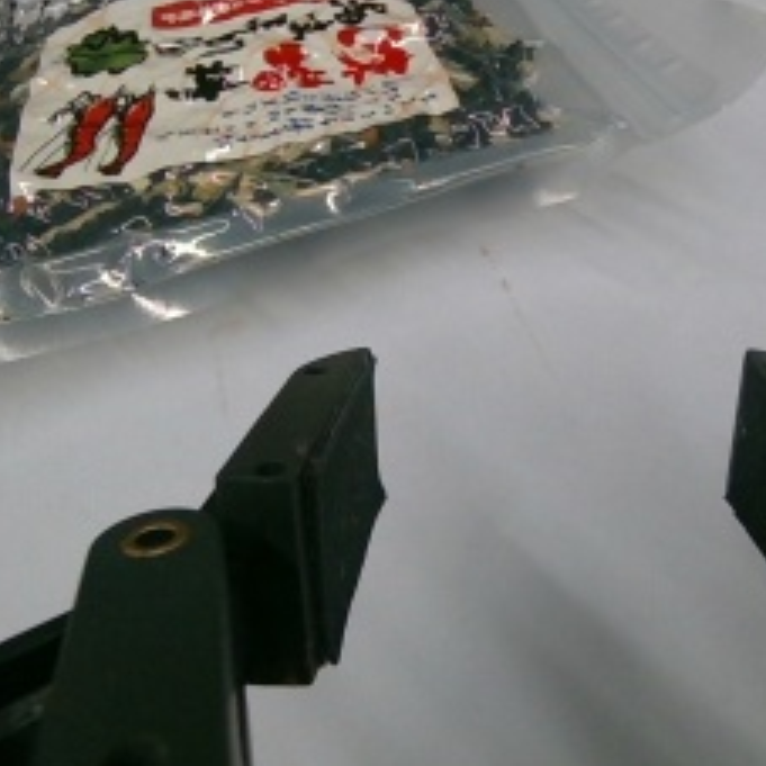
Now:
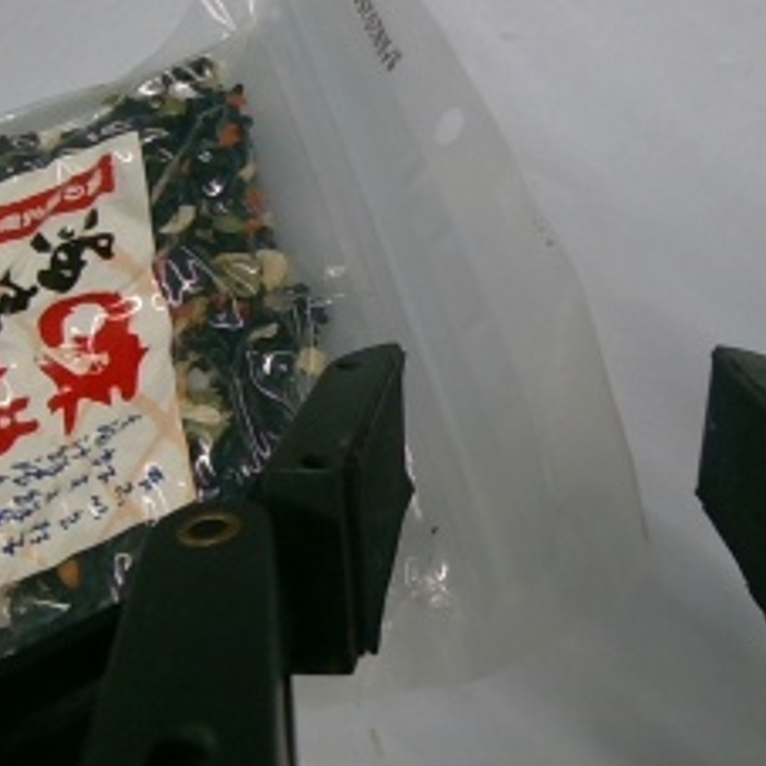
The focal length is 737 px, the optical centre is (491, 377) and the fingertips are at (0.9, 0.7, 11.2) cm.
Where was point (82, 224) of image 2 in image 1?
out of view
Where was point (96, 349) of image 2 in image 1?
[378, 50]
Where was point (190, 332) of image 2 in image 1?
[444, 48]
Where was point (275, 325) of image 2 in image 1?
[503, 51]
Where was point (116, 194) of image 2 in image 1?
out of view
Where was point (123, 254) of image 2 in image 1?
[393, 13]
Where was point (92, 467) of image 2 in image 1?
[381, 95]
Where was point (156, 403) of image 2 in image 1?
[427, 70]
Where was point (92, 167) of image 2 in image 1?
out of view
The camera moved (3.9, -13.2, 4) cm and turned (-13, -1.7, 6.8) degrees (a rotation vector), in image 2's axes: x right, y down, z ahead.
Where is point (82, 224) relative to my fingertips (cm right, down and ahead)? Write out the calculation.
In image 1: out of view, so can't triangulate
Estimated depth ~ 16.0 cm
Right of the camera = (x - centre x) * depth / focal length = (82 - 491) * 16.0 / 737 = -8.9 cm
Down from the camera = (y - centre y) * depth / focal length = (224 - 377) * 16.0 / 737 = -3.3 cm
Offset = (right, down, depth) - fingertips = (-8.9, -3.3, 16.0) - (0.9, 0.7, 11.2) = (-9.8, -4.0, 4.8) cm
Between the fingers? no
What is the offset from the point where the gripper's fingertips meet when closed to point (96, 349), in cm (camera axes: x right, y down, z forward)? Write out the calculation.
In image 1: (378, 50)
Lens distortion: small
Without the rotation = (378, 50) rotated by (13, 1.7, -6.8) degrees = (332, -156)
Disparity in y = -156 - 349 = -505 px
Pixels from centre = -156 - 377 = -533 px
Depth = (focal length * move down - pixels from centre * move ahead) / disparity = (737 * (-13.2) - (-533) * 4) / (-505) = (-9728.4 - (-2132)) / (-505) = -7596.4 / (-505) = 15.0 cm
Right of the camera = (x - centre x) * depth / focal length = (96 - 491) * 15.0 / 737 = -8.0 cm
Down from the camera = (y - centre y) * depth / focal length = (349 - 377) * 15.0 / 737 = -0.6 cm
Offset = (right, down, depth) - fingertips = (-8.0, -0.6, 15.0) - (0.9, 0.7, 11.2) = (-8.9, -1.3, 3.8) cm
Between the fingers? no
